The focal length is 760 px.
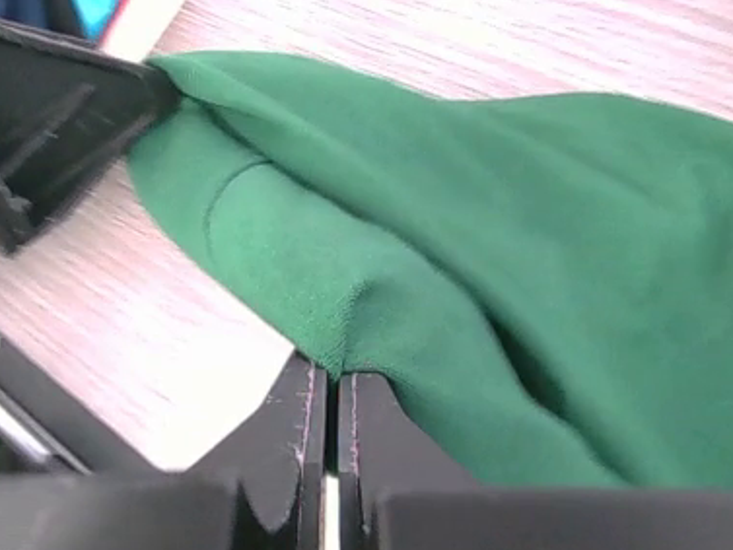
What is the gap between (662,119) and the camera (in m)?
0.404

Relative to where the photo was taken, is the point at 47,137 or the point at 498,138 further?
the point at 498,138

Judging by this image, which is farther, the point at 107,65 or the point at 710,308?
the point at 710,308

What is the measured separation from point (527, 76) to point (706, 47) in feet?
0.319

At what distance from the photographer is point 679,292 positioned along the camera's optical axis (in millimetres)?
372

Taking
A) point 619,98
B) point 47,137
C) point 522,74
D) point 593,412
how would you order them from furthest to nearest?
1. point 522,74
2. point 619,98
3. point 593,412
4. point 47,137

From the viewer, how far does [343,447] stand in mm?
96

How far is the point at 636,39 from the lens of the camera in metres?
0.434

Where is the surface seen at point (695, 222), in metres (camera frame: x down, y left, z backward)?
(-0.026, -0.163, -0.379)

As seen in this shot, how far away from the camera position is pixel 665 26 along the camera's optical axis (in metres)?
0.431

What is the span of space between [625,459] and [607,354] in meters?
0.050

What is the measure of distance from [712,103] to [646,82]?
1.45 inches

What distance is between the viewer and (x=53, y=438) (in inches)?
19.48

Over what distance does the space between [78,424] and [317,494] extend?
1.495 feet

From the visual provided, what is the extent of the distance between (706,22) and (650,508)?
0.452 m

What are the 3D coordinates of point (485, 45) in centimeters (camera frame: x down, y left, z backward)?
(-14.0, -7.2, -46.5)

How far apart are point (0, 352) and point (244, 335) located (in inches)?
7.64

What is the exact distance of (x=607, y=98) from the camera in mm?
415

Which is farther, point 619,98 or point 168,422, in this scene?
point 168,422

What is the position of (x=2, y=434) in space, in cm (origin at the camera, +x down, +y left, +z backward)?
(10.6, 24.2, -50.0)

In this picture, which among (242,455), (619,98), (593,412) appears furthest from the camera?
(619,98)

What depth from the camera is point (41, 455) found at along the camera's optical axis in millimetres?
487

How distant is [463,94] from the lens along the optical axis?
18.12 inches
